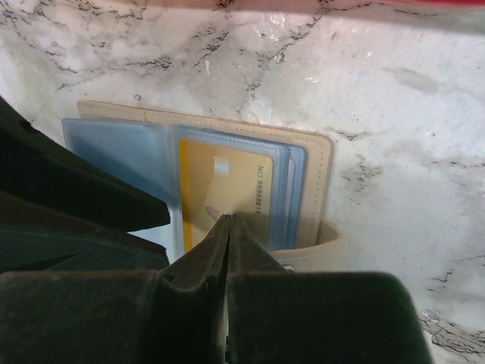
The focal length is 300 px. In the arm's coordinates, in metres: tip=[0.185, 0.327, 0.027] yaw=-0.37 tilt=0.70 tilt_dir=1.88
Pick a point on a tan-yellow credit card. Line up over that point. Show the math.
Tan-yellow credit card: pixel (228, 182)
Where the gripper would land: (246, 211)
Gap right in the image ~ -0.005 m
Gap up in the image ~ 0.019 m
Image right, in the arm's axes = (cos(yaw), sin(yaw)) = (cos(-0.37), sin(-0.37)) = (0.932, -0.362)
Image up, in the arm's axes = (-sin(yaw), cos(yaw)) = (0.362, 0.932)
Move = gap right * image right + gap up * image up = -0.005 * (0.932, -0.362) + 0.019 * (0.362, 0.932) = (0.002, 0.020) m
New position = tip + move = (0.185, 0.327) + (0.002, 0.020) = (0.187, 0.347) m
Distance to move = sqrt(0.002**2 + 0.020**2) = 0.02010 m
Lined up before the move (within 0.02 m)? 0.02010 >= 0.02, so no
